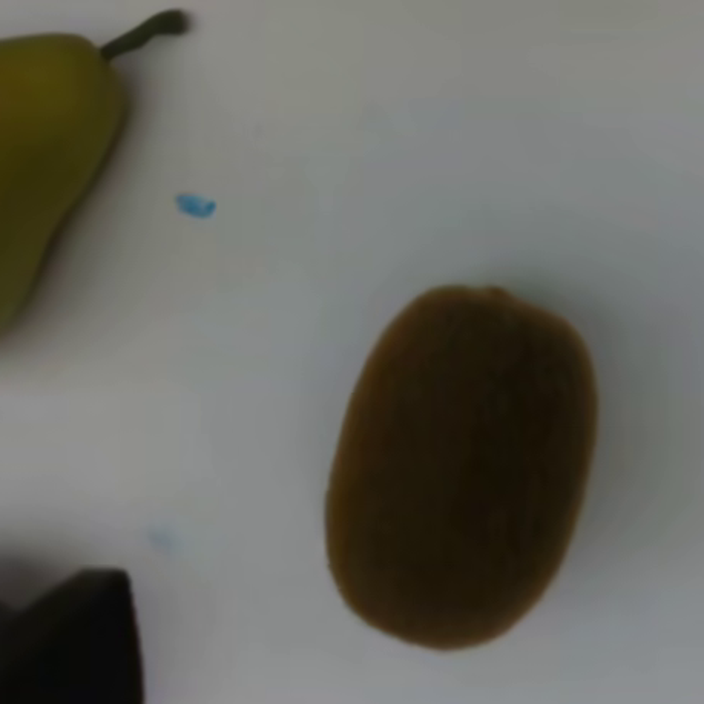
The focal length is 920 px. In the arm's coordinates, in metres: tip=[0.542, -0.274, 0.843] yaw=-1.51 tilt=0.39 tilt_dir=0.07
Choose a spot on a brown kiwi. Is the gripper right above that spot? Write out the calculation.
Brown kiwi: at (463, 456)
Spot straight below the gripper: (482, 523)
Error right in the picture ≈ -0.004 m
Error up in the picture ≈ 0.014 m
Picture right, in the arm's axes = (cos(yaw), sin(yaw)) = (cos(-1.51), sin(-1.51)) = (0.061, -0.998)
Picture up, in the arm's axes = (-sin(yaw), cos(yaw)) = (0.998, 0.061)
Move = error right × picture right + error up × picture up = -0.004 × (0.061, -0.998) + 0.014 × (0.998, 0.061) = (0.014, 0.005) m
New position = tip + move = (0.542, -0.274) + (0.014, 0.005) = (0.556, -0.269) m
Length of the move = √(0.014² + 0.005²) = 0.015 m
Lined up (within 0.02 m)? 0.015 < 0.02, so yes
